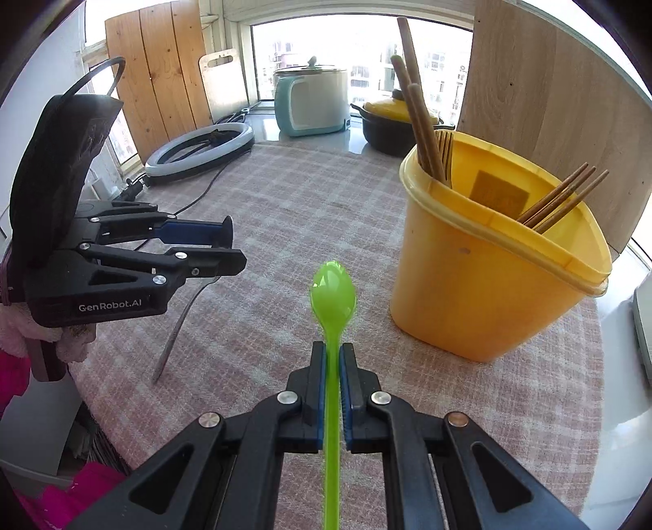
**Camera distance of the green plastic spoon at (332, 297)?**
13.0 cm

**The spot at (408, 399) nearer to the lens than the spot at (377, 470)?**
no

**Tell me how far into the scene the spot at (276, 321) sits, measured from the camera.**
21.7 cm

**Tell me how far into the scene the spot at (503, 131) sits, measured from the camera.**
33.7 cm

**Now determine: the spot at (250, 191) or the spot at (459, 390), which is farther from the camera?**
the spot at (250, 191)

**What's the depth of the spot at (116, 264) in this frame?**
9.2 cm

